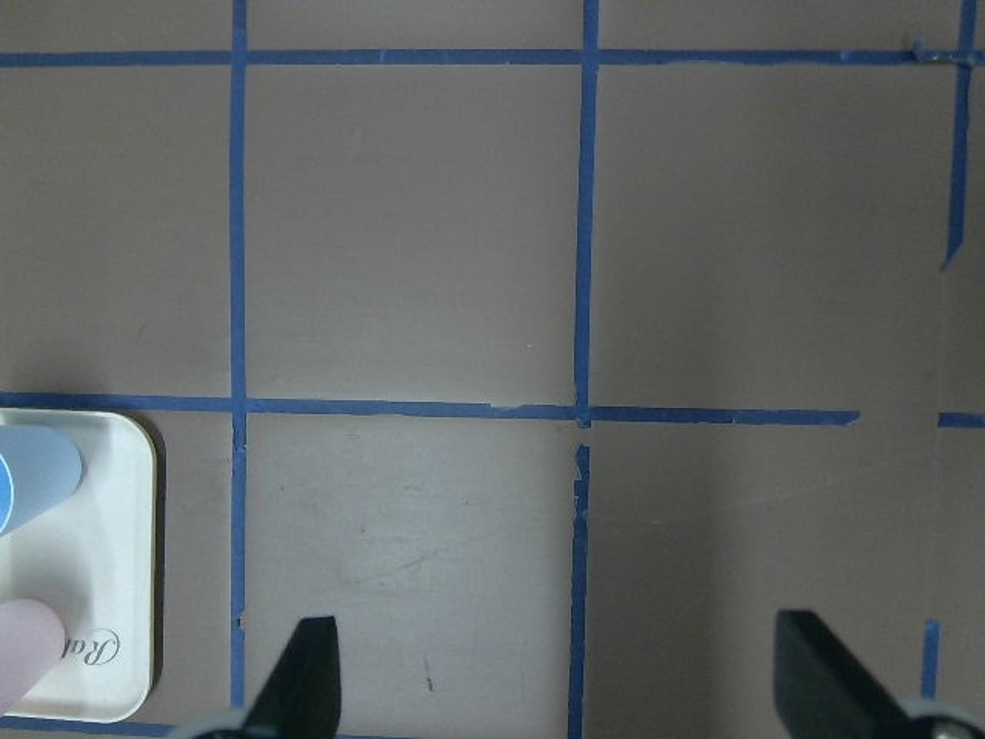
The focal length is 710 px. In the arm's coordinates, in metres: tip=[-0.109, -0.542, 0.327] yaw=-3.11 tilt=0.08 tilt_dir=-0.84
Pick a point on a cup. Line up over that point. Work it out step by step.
Cup: at (39, 458)
Where the gripper would land: (540, 434)
Error right in the picture ≈ -0.323 m
Error up in the picture ≈ -0.009 m
Picture right, in the arm's axes = (cos(yaw), sin(yaw)) = (cos(-3.11), sin(-3.11)) = (-1.000, -0.032)
Picture up, in the arm's axes = (-sin(yaw), cos(yaw)) = (0.032, -1.000)
Move = error right × picture right + error up × picture up = -0.323 × (-1.000, -0.032) + (-0.009) × (0.032, -1.000) = (0.323, 0.019) m
Goal = tip + move = (-0.109, -0.542) + (0.323, 0.019) = (0.214, -0.523) m
Length of the move = √(0.323² + 0.019²) = 0.324 m
Already lined up (within 0.02 m)? 0.324 ≥ 0.02, so no
